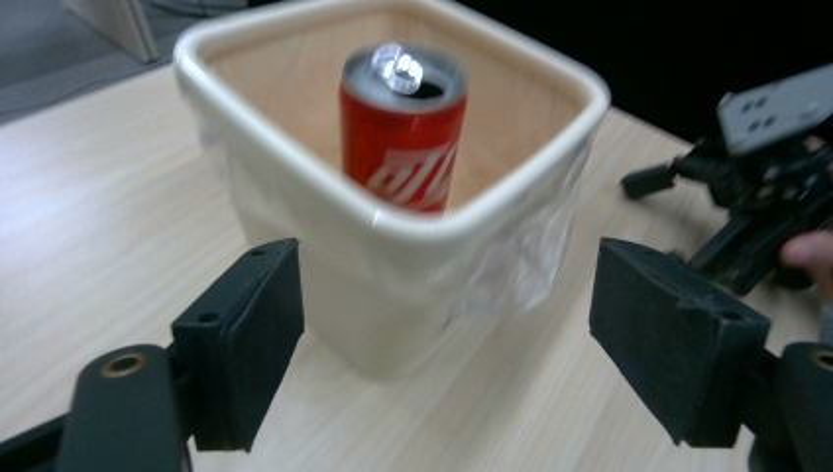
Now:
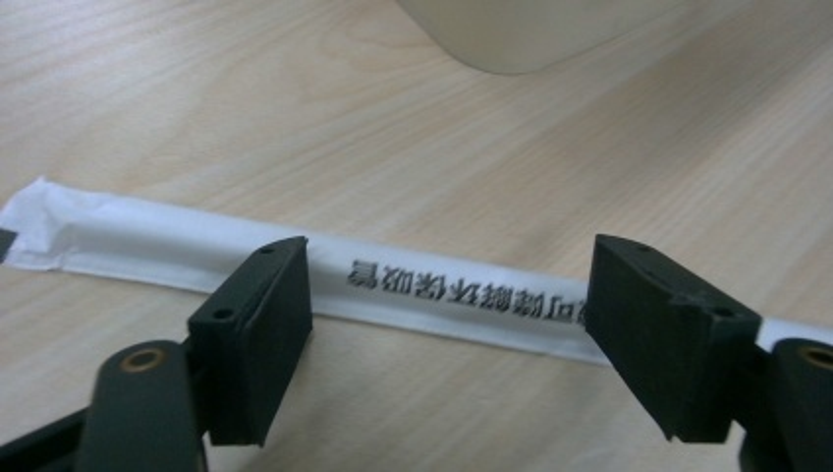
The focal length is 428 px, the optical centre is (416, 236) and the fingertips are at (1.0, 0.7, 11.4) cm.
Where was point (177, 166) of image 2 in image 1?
out of view
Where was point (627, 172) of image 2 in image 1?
[476, 431]
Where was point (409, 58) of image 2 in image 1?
[338, 385]
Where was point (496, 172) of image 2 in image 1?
[401, 457]
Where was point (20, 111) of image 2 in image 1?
out of view
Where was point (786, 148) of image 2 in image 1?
[564, 382]
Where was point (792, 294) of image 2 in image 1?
out of view
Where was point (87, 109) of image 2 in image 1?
out of view
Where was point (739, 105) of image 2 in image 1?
[534, 358]
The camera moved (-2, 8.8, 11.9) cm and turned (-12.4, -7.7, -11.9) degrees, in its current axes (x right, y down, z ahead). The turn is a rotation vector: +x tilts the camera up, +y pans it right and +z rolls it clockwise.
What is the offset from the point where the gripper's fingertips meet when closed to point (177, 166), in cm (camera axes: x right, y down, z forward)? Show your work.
In image 1: out of view, so can't triangulate
Estimated depth ≈ 12.3 cm
Right of the camera = (x − centre x) × depth ÷ focal length = (177 − 416) × 12.3 ÷ 428 = -6.9 cm
Down from the camera = (y − centre y) × depth ÷ focal length = (166 − 236) × 12.3 ÷ 428 = -2.0 cm
From the fingertips = (right, down, depth) − fingertips = (-6.9, -2.0, 12.3) − (1.0, 0.7, 11.4) = (-7.9, -2.7, 0.9) cm
Between the fingers? no
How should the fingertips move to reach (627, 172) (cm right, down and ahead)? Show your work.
In image 1: (476, 431)
Lens distortion: small
Without the rotation = (476, 431) rotated by (12.4, 7.7, 11.9) degrees = (499, 344)
Disparity in y = 344 − 172 = 172 px
Pixels from centre = 344 − 236 = 108 px
Depth = (focal length × move down − pixels from centre × move ahead) ÷ disparity = (428 × 8.8 − 108 × 11.9) ÷ 172 = (3766.4 − 1285.2) ÷ 172 = 2481.2 ÷ 172 = 14.4 cm
Right of the camera = (x − centre x) × depth ÷ focal length = (627 − 416) × 14.4 ÷ 428 = 7.1 cm
Down from the camera = (y − centre y) × depth ÷ focal length = (172 − 236) × 14.4 ÷ 428 = -2.2 cm
From the fingertips = (right, down, depth) − fingertips = (7.1, -2.2, 14.4) − (1.0, 0.7, 11.4) = (6.1, -2.9, 3.0) cm
Between the fingers? no
